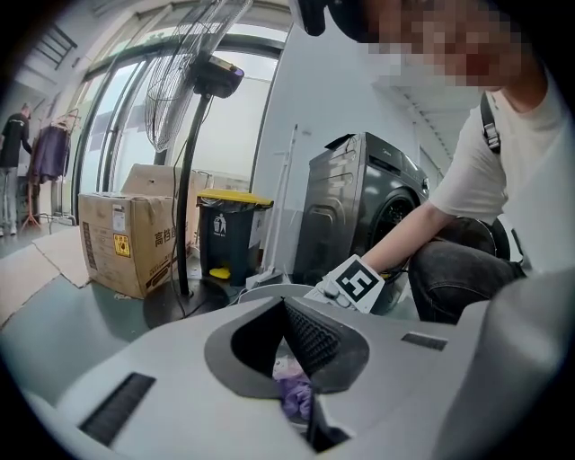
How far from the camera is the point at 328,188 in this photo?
24.33 inches

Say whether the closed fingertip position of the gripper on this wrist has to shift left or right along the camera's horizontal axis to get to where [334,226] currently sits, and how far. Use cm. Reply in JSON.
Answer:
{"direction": "right", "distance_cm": 19.1}

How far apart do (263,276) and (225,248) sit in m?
0.26

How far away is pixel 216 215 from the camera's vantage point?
678 millimetres

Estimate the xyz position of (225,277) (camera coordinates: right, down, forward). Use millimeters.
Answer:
(-352, 273, 730)

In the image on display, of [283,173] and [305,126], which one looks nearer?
[283,173]

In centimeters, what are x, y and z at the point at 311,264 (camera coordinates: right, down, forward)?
(13.1, 18.7, 71.8)

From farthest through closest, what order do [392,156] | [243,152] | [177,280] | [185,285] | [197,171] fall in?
1. [243,152]
2. [197,171]
3. [177,280]
4. [185,285]
5. [392,156]

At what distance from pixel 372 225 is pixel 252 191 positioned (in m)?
0.84

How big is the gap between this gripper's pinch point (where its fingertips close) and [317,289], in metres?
0.15

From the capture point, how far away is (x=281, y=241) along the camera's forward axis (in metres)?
0.91

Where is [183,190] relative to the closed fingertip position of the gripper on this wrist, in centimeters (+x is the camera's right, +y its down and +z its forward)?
(-38.3, -19.6, 30.9)

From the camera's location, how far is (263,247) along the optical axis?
1.01m

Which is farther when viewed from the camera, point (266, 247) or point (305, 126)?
point (305, 126)

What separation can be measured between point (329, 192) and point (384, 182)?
0.799 feet

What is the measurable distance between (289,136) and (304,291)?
111.0cm

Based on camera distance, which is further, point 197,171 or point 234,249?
point 197,171

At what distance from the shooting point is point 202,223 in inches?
27.46

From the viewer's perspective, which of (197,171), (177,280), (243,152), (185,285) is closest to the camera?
(185,285)

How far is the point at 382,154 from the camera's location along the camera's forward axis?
1.321 feet

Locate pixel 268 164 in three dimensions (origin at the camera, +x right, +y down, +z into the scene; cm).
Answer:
(-14.4, -50.2, 98.8)

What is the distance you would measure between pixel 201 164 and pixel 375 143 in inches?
53.10

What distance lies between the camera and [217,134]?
1.07 meters

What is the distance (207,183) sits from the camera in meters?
0.98

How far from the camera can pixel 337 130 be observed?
1075 millimetres

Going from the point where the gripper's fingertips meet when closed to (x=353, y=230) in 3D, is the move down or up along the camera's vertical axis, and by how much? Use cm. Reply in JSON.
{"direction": "up", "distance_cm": 5.2}

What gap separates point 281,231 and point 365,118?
1554mm
